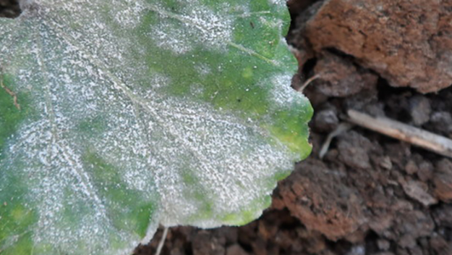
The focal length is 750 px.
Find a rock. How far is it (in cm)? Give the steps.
Location: (322, 200)
Endpoints: (289, 176), (359, 227)
Apparent size = sqrt((359 - 289)^2 + (227 - 176)^2) = 87 px
Actual size: about 1.9 cm
Distance from the camera = focal length * actual size / apparent size = 750 * 1.9 / 87 = 16.4 cm
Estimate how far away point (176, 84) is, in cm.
14.5
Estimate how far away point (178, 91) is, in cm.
14.5
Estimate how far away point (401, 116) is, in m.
0.174
